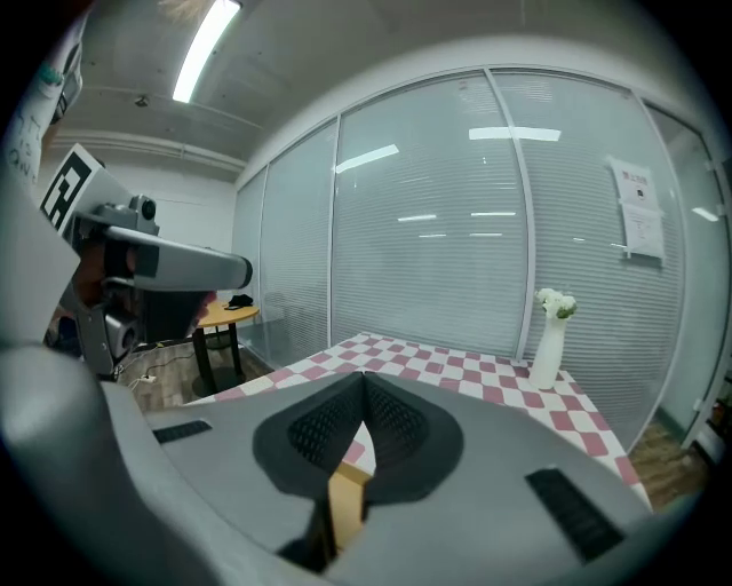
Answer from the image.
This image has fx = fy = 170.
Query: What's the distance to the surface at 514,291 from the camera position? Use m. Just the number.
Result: 0.602
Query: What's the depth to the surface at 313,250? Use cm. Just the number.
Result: 119.8
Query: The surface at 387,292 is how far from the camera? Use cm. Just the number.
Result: 92.5
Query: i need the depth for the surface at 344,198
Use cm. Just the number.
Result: 103.8
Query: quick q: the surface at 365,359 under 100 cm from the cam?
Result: yep
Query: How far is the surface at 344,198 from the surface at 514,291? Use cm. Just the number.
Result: 106.6
